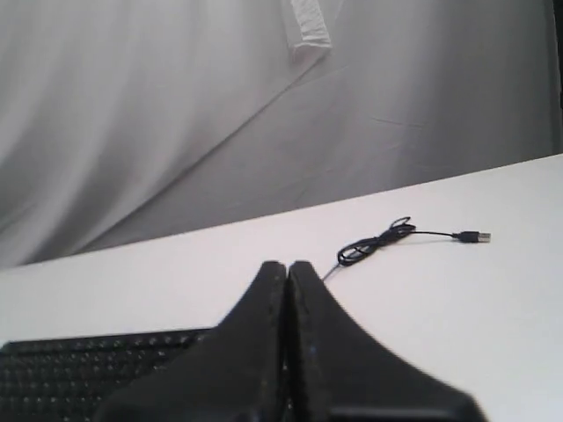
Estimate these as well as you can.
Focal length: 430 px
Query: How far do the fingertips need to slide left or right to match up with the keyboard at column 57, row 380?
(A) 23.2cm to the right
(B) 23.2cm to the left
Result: B
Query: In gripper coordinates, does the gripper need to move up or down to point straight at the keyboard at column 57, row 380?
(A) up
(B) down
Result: B
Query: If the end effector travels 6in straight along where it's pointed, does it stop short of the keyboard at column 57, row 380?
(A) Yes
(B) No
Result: A
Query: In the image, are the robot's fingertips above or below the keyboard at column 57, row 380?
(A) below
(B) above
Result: B
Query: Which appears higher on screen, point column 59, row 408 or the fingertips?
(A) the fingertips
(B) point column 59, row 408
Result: A
